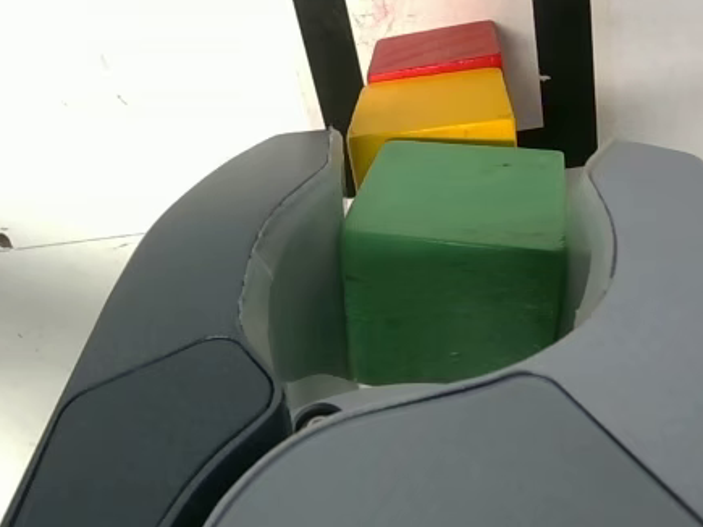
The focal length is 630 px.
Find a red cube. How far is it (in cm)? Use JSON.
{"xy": [435, 50], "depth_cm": 19.5}
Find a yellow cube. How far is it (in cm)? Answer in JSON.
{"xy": [432, 113], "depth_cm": 16.0}
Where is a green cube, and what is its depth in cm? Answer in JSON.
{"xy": [458, 256], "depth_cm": 11.0}
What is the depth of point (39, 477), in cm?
6.3
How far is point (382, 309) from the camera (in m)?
0.119
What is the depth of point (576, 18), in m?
0.209
